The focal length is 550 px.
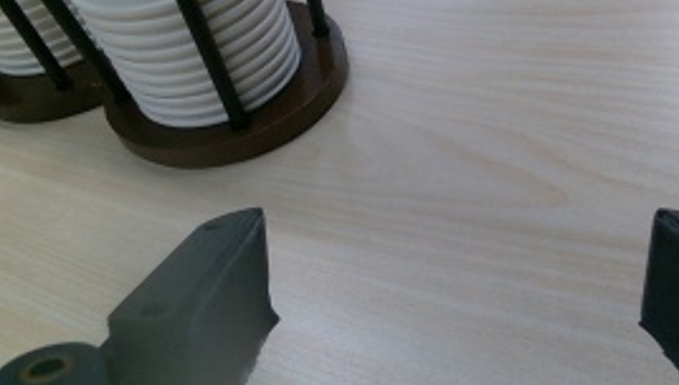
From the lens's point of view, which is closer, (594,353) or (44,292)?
(594,353)

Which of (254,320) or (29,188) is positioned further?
(29,188)

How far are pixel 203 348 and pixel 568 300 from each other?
0.116 m

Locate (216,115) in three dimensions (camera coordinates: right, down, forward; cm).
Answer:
(-4.6, -2.9, 21.8)

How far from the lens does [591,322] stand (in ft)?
0.480

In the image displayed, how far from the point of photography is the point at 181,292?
75 mm

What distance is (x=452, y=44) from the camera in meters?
0.245

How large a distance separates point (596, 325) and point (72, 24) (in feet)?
0.702

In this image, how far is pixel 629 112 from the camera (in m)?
0.195

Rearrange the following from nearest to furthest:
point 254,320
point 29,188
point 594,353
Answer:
point 254,320 → point 594,353 → point 29,188

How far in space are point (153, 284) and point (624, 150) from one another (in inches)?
6.57

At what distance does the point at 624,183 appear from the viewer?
0.175 meters

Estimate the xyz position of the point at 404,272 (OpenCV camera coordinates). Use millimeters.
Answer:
(21, 25, 172)

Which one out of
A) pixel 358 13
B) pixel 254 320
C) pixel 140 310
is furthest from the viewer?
pixel 358 13

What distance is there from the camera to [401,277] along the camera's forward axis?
0.171 meters

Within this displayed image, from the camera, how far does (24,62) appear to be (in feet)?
0.887

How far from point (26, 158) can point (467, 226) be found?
19.4 cm

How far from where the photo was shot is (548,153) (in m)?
0.191

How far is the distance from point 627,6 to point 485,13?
0.211 feet

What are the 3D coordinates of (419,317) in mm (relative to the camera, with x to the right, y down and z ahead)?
(24, 37, 160)

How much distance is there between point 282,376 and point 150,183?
4.12 inches

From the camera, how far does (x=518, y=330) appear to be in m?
0.151

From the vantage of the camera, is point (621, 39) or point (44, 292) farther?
point (621, 39)
